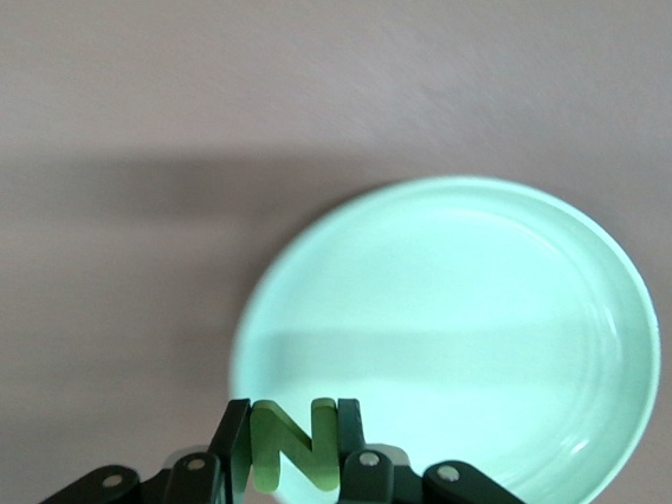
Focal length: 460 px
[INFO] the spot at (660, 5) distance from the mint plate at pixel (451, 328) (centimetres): 16.6
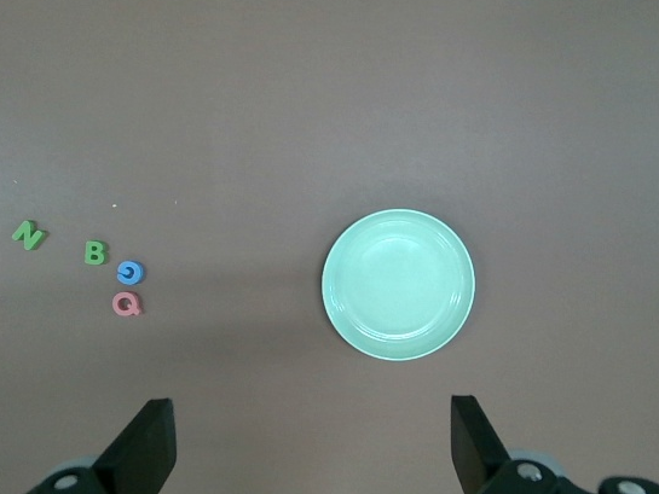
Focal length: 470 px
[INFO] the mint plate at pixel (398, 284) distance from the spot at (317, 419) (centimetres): 21.5
